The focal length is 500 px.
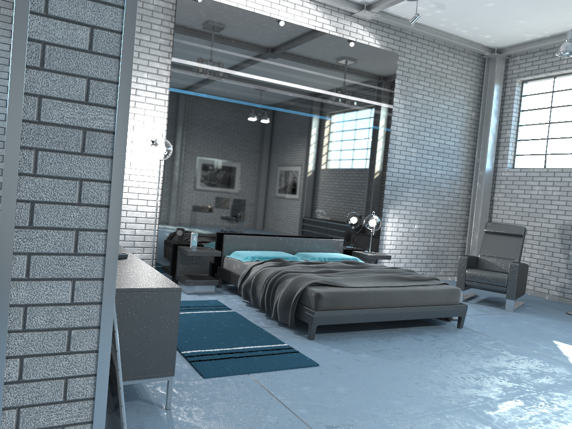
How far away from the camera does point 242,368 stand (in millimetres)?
3428

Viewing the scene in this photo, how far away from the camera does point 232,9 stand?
6140 mm

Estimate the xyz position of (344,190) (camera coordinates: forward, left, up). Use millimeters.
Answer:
(7184, -847, 344)

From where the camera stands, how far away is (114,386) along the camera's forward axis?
1.79 meters

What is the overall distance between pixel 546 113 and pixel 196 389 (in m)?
7.39

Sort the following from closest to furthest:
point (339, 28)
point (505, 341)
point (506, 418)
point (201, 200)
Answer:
point (506, 418)
point (505, 341)
point (201, 200)
point (339, 28)

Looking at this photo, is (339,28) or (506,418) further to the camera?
(339,28)

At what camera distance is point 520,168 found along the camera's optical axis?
812 cm

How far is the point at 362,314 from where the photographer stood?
4.49m

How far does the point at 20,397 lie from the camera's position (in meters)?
1.38

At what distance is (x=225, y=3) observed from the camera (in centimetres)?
624

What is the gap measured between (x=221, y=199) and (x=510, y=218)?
4962 millimetres

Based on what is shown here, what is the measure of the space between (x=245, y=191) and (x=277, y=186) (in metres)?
0.47

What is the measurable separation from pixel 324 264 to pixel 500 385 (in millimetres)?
2421

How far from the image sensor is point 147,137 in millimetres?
5907

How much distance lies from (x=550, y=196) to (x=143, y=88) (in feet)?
20.2

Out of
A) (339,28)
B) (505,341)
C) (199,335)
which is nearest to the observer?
(199,335)

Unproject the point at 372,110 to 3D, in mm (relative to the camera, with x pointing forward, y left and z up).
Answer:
(7318, -1283, 1531)

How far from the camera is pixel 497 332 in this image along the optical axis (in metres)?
5.20

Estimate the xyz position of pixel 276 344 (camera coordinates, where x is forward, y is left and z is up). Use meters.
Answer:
(4.03, 0.08, -1.06)

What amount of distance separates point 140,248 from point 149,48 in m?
2.37

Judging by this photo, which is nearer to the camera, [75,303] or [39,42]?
[39,42]
